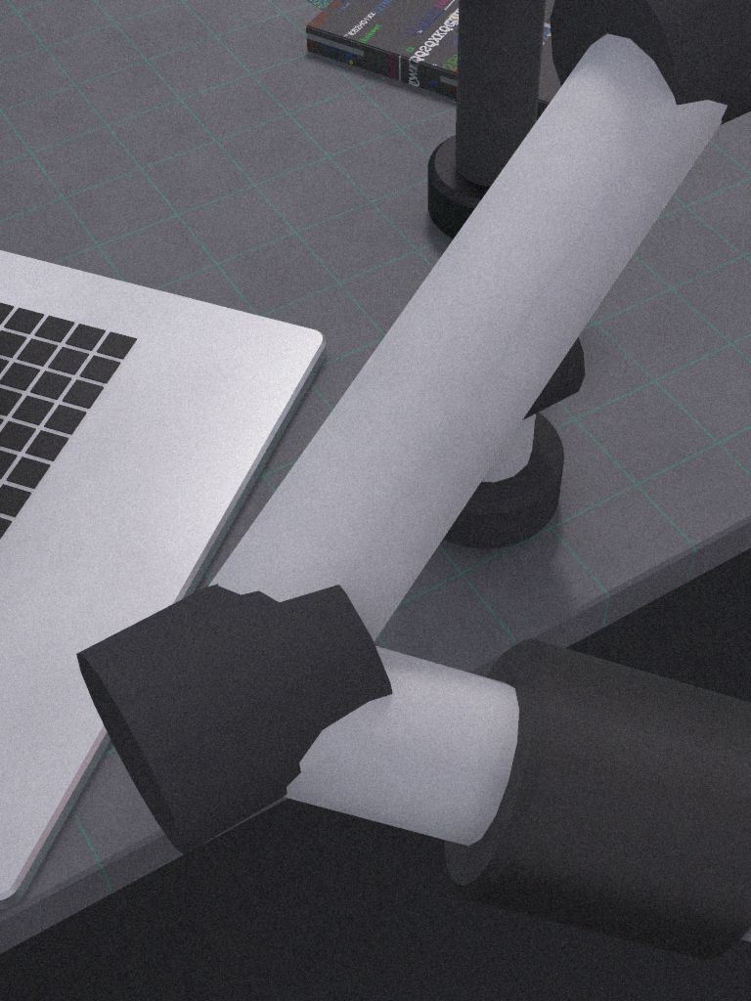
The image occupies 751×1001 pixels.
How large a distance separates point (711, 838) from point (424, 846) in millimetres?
1195

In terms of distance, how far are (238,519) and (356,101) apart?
1.141ft

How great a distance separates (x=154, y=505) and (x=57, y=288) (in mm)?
172

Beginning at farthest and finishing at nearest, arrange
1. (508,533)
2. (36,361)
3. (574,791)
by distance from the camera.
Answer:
(36,361) → (508,533) → (574,791)

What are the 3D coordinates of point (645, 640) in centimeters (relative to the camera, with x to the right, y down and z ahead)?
(32.0, 16.6, 166.8)

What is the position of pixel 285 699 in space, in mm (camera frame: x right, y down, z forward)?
(-22, 48, 342)

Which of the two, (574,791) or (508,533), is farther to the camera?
(508,533)

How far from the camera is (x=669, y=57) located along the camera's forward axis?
0.383 metres

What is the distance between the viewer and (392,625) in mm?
654

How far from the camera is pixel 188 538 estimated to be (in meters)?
0.674

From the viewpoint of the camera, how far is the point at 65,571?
66.3 cm

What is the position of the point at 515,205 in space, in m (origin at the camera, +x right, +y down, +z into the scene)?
(0.038, -0.080, 0.381)

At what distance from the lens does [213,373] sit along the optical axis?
742 millimetres

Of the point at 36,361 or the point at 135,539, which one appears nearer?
the point at 135,539

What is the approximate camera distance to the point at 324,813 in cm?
153.7

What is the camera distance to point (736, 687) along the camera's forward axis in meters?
1.624

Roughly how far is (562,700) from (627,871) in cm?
4.5

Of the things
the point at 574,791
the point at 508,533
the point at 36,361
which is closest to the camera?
the point at 574,791

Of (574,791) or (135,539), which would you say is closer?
(574,791)

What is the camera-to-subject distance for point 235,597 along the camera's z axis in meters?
0.353

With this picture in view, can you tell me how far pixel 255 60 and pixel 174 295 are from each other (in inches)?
9.62

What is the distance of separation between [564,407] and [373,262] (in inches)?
6.04

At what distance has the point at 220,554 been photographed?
68.2 cm
